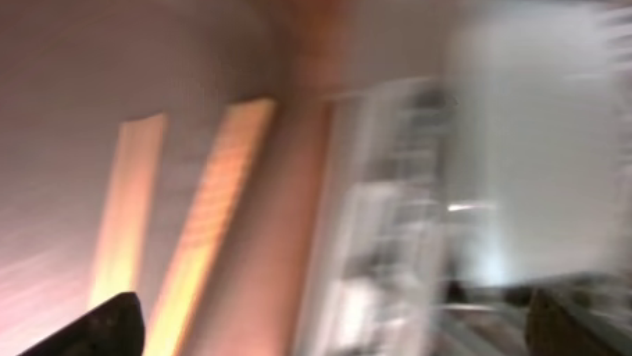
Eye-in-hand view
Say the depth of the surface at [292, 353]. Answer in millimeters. 249
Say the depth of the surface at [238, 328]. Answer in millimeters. 237
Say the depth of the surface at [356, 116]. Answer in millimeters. 186
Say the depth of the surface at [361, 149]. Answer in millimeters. 183
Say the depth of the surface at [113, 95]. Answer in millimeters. 203
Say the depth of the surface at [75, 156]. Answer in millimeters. 202
